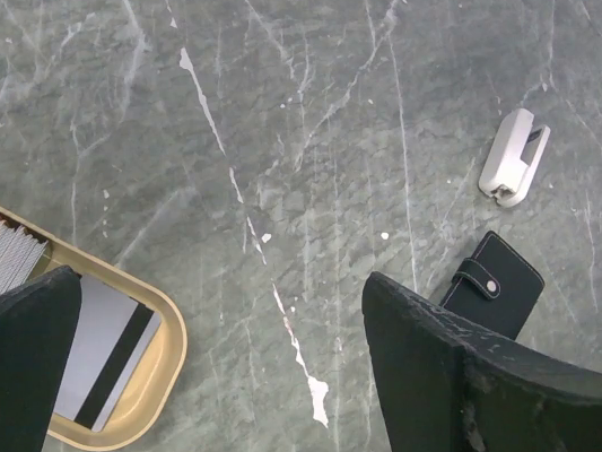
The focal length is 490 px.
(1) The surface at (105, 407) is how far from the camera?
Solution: The surface at (105, 407) sits about 305 millimeters away.
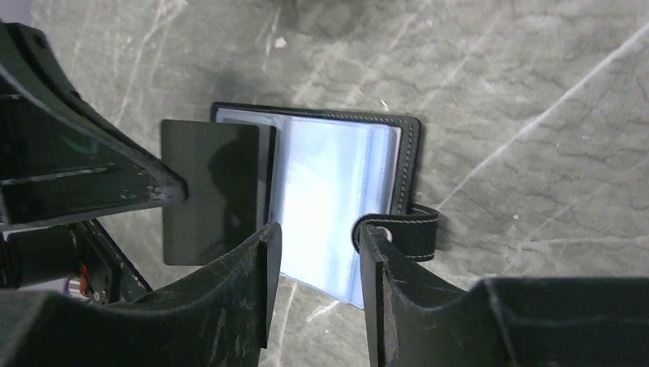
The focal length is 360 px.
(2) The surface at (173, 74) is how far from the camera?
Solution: The surface at (173, 74) sits about 302 millimeters away.
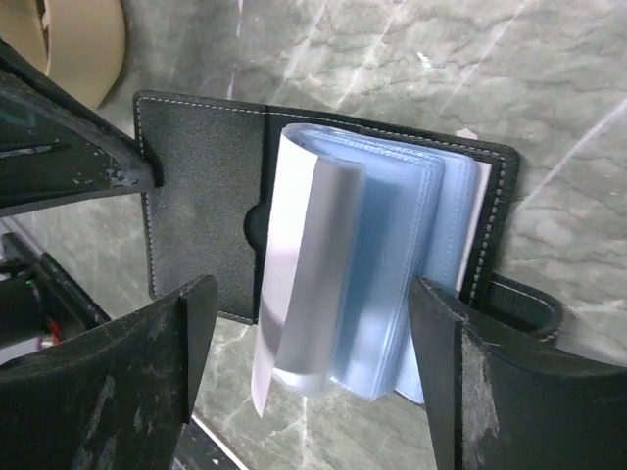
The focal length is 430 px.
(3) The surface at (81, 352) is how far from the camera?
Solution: The surface at (81, 352) sits about 84 millimeters away.
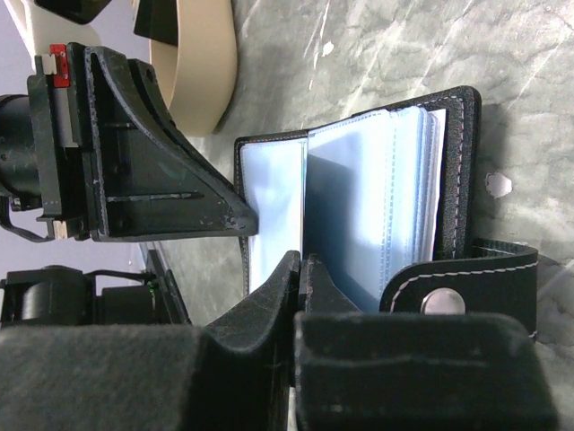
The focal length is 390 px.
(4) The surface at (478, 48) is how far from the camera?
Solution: The surface at (478, 48) sits about 109 millimeters away.
